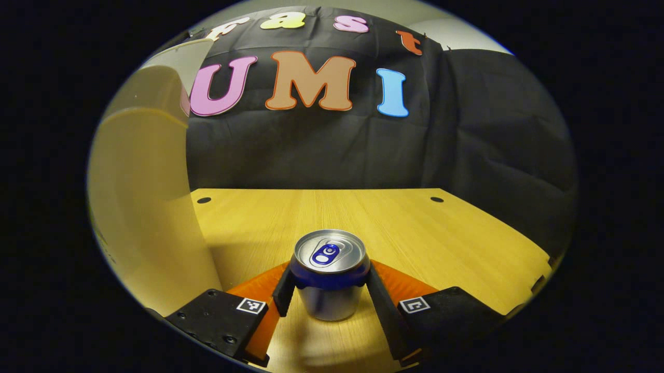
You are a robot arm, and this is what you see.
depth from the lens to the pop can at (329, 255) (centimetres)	11
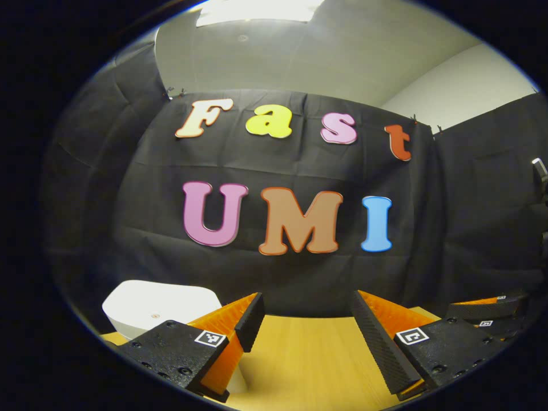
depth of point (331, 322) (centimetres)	55
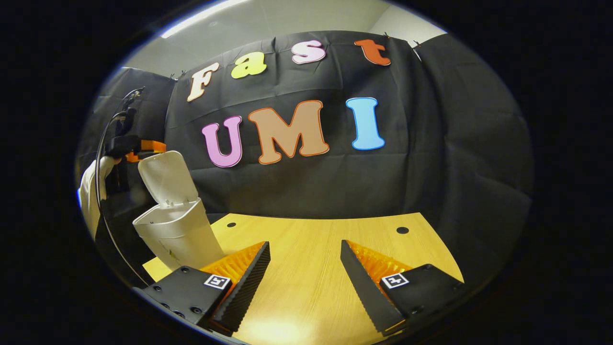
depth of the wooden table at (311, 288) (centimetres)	35
